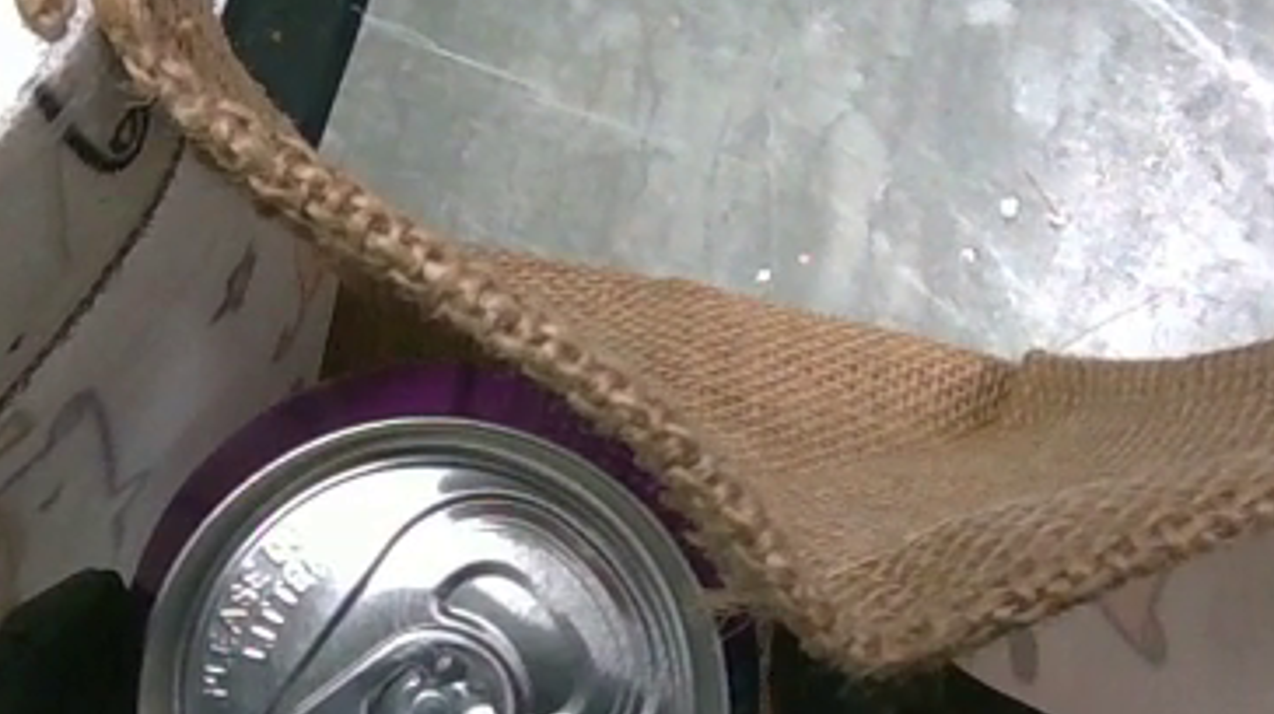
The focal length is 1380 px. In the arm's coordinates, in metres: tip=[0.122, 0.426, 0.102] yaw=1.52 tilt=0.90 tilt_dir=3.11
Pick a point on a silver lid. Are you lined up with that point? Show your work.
Silver lid: pixel (435, 712)
Going straight down, the gripper lands at: (477, 593)
Error right in the image ~ -0.003 m
Error up in the image ~ -0.008 m
Image right, in the arm's axes = (cos(yaw), sin(yaw)) = (cos(1.52), sin(1.52)) = (0.051, 0.999)
Image up, in the arm's axes = (-sin(yaw), cos(yaw)) = (-0.999, 0.051)
Move = error right * image right + error up * image up = -0.003 * (0.051, 0.999) + (-0.008) * (-0.999, 0.051) = (0.008, -0.003) m
New position = tip + move = (0.122, 0.426) + (0.008, -0.003) = (0.130, 0.423) m
Distance to move = sqrt(0.008**2 + (-0.003)**2) = 0.009 m
Lined up (within 0.02 m)? 0.009 < 0.02, so yes
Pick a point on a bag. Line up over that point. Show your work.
Bag: pixel (85, 309)
Going straight down, the gripper lands at: (477, 593)
Error right in the image ~ -0.029 m
Error up in the image ~ 0.026 m
Image right, in the arm's axes = (cos(yaw), sin(yaw)) = (cos(1.52), sin(1.52)) = (0.051, 0.999)
Image up, in the arm's axes = (-sin(yaw), cos(yaw)) = (-0.999, 0.051)
Move = error right * image right + error up * image up = -0.029 * (0.051, 0.999) + 0.026 * (-0.999, 0.051) = (-0.027, -0.028) m
New position = tip + move = (0.122, 0.426) + (-0.027, -0.028) = (0.095, 0.398) m
Distance to move = sqrt((-0.027)**2 + (-0.028)**2) = 0.039 m
Lined up before the move (within 0.02 m)? 0.039 >= 0.02, so no
